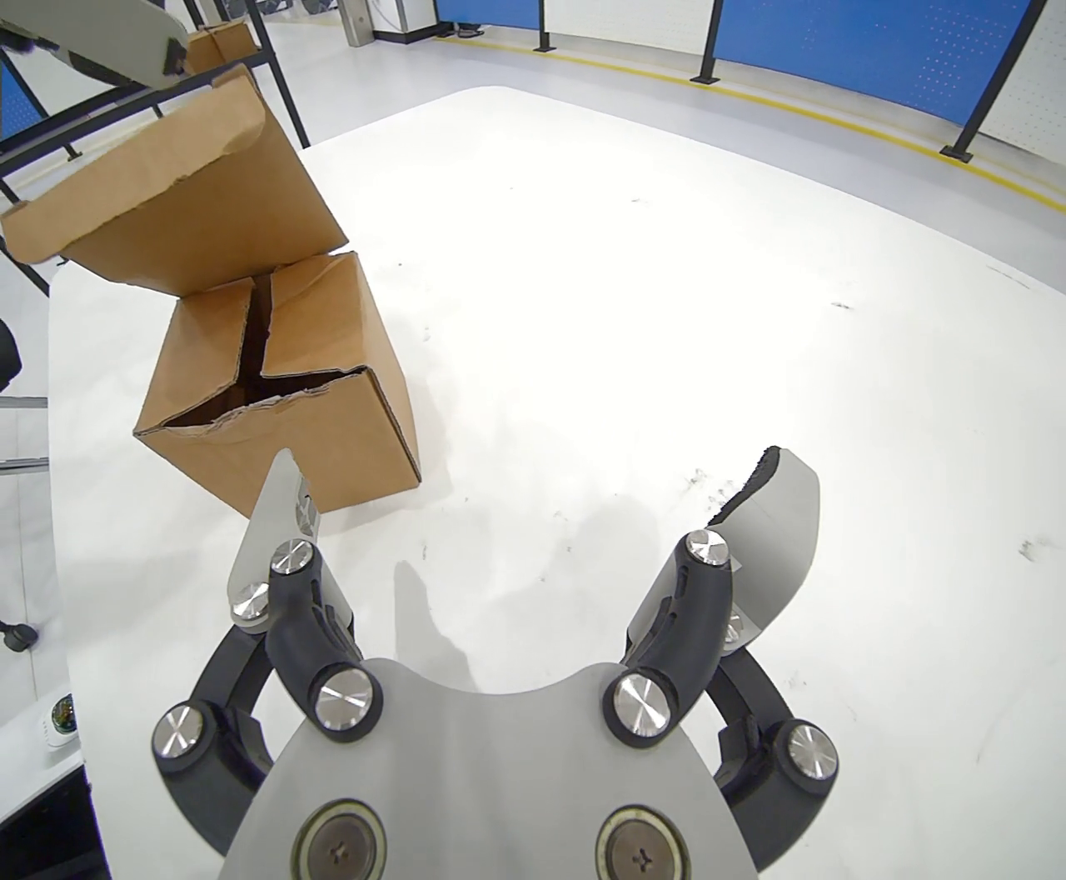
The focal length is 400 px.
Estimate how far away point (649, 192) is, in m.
0.329
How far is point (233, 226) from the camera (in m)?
0.133
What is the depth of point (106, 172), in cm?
10.4
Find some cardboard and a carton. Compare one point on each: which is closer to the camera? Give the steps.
Cardboard: at (212, 47), depth ≈ 90.6 cm
Carton: at (205, 209), depth ≈ 12.0 cm
Depths: 12.0 < 90.6
Closer: carton
